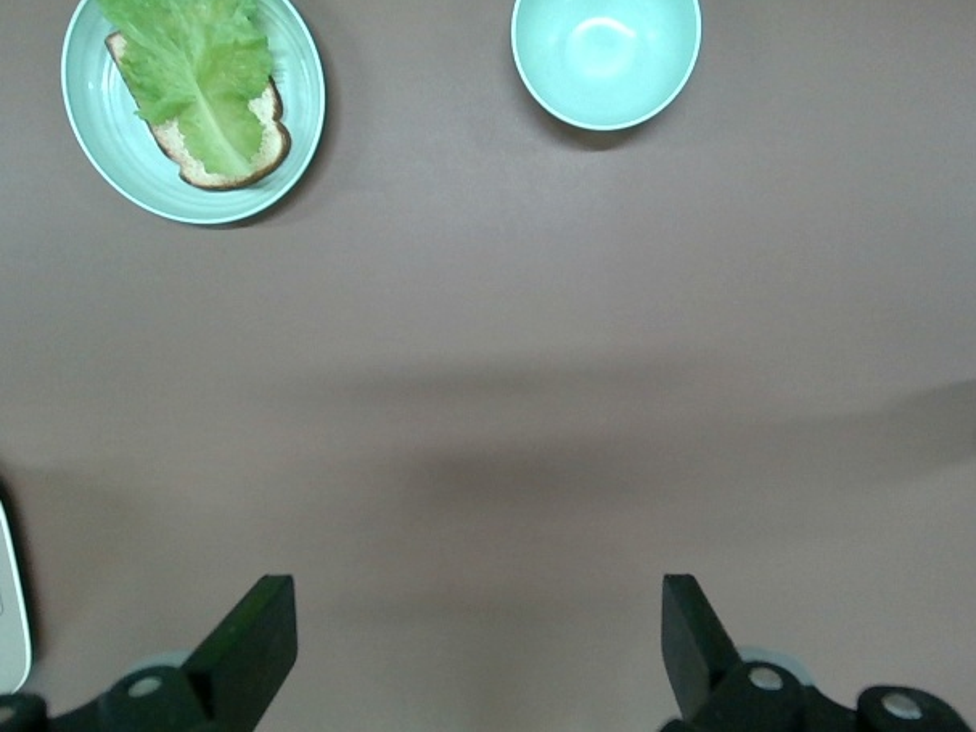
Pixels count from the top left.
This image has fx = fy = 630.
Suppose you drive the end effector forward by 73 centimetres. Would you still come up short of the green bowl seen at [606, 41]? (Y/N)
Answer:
N
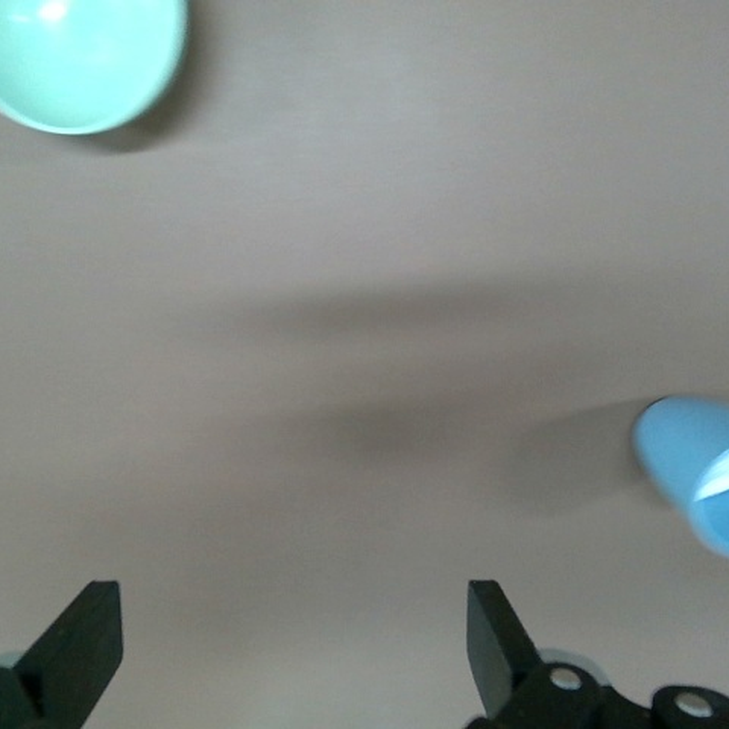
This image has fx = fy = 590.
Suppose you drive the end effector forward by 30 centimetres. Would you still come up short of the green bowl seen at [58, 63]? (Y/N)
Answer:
N
